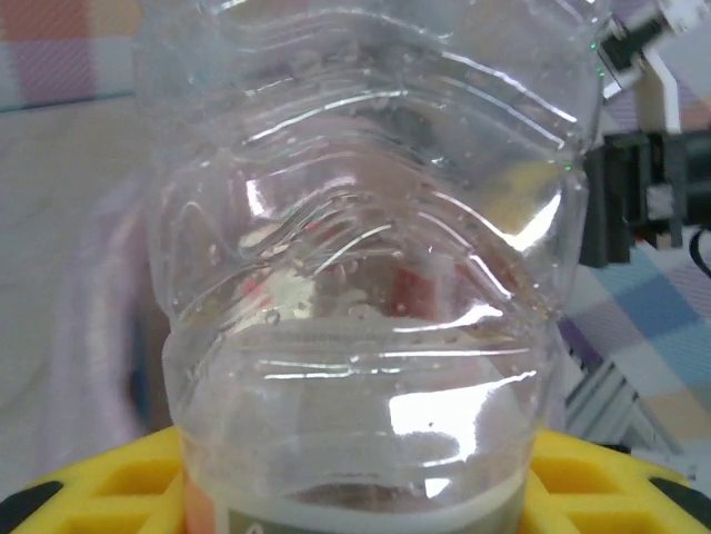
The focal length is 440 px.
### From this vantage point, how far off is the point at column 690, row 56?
54.4 cm

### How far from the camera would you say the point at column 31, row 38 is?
49.5 cm

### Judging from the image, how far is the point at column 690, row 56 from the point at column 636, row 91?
43.9 cm

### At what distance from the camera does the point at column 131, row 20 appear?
54.6 cm

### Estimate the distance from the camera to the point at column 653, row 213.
21.9 cm

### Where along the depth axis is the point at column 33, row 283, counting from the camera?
45.2 cm

